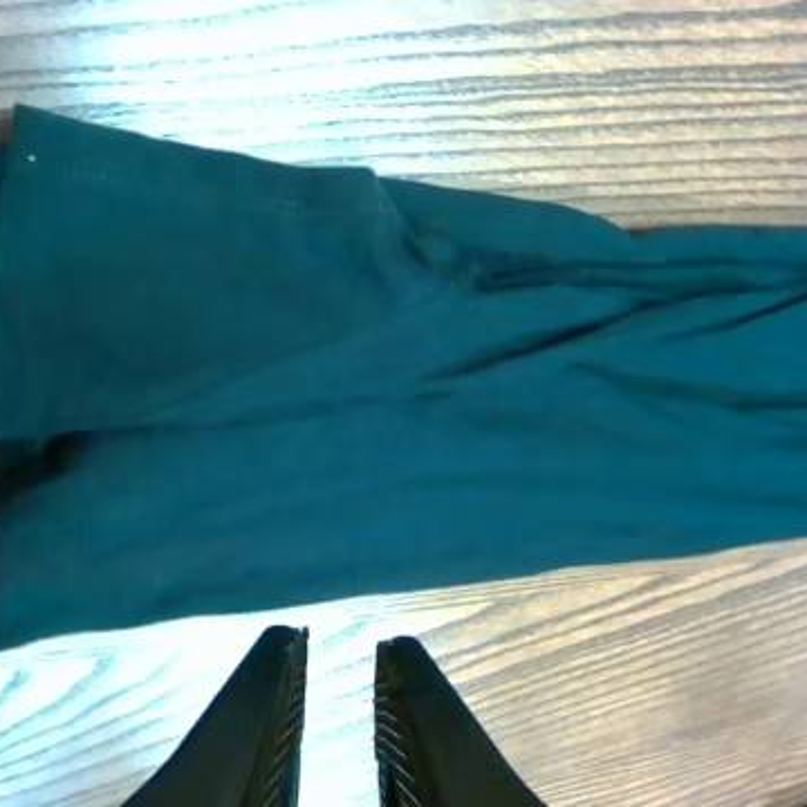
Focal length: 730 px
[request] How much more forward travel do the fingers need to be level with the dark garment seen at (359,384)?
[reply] Measured along the approach axis, the fingertips are short of the dark garment seen at (359,384) by 18.3 centimeters.
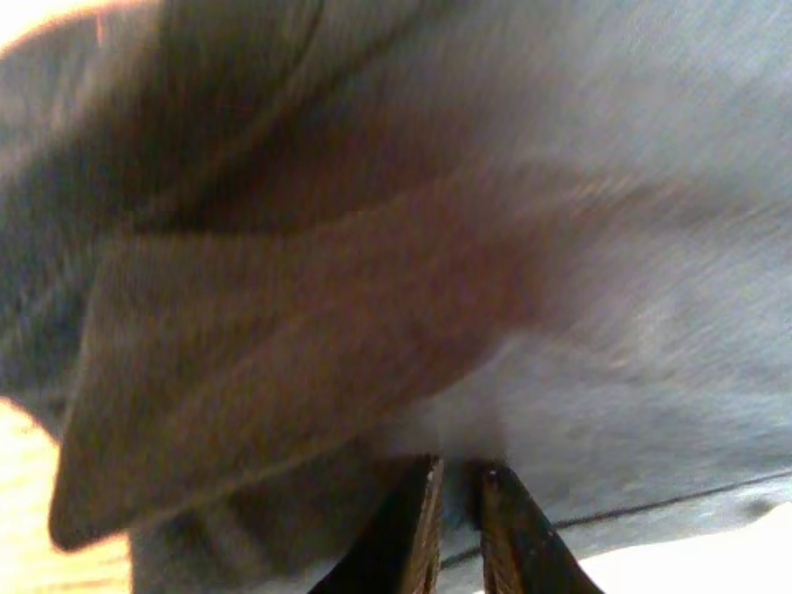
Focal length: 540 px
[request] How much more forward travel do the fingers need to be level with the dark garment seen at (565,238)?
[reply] Measured along the approach axis, the fingertips are short of the dark garment seen at (565,238) by 1.1 centimeters.
